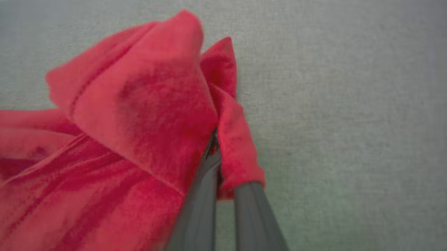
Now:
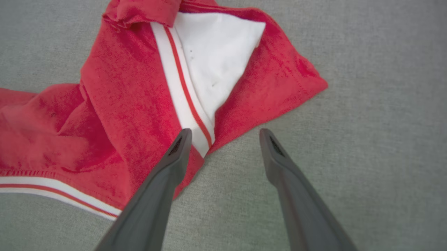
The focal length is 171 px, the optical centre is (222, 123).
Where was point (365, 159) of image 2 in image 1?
[353, 211]
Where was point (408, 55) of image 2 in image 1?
[370, 84]
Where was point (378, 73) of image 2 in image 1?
[345, 108]
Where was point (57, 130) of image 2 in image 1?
moved
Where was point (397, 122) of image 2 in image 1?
[378, 159]
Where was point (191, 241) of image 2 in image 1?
out of view
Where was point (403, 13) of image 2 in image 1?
[355, 41]
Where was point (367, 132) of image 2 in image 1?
[349, 178]
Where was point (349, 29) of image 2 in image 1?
[305, 66]
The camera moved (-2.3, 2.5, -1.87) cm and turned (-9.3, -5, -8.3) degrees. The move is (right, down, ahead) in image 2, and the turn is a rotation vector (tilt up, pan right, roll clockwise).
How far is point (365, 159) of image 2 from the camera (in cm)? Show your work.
Same point in image 1: (353, 211)
Lens distortion: too large to triangulate
Depth ≈ 12.9 cm
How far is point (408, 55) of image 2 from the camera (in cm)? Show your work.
Same point in image 1: (370, 84)
Lens distortion: too large to triangulate
Depth ≈ 14.2 cm
